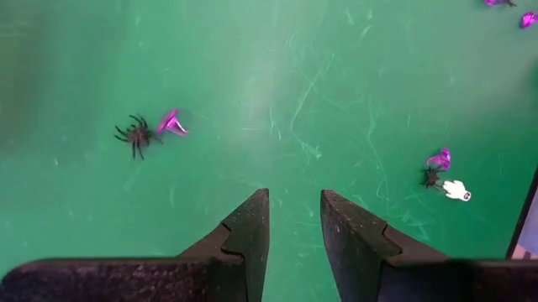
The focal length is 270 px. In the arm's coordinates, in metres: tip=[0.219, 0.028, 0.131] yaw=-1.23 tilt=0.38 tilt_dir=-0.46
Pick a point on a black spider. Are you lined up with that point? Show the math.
Black spider: pixel (135, 135)
Spot straight below the gripper: (241, 162)
Offset right in the picture ≈ -0.084 m
Offset up in the picture ≈ 0.024 m
Picture right, in the arm's axes = (cos(yaw), sin(yaw)) = (cos(-1.23), sin(-1.23)) = (0.334, -0.942)
Picture up, in the arm's axes = (-sin(yaw), cos(yaw)) = (0.942, 0.334)
Move = offset right · picture right + offset up · picture up = -0.084 · (0.334, -0.942) + 0.024 · (0.942, 0.334) = (-0.005, 0.087) m
Target = tip + move = (0.219, 0.028) + (-0.005, 0.087) = (0.214, 0.115) m
Length of the move = √((-0.005)² + 0.087²) = 0.087 m
Lined up (within 0.02 m)? 0.087 ≥ 0.02, so no
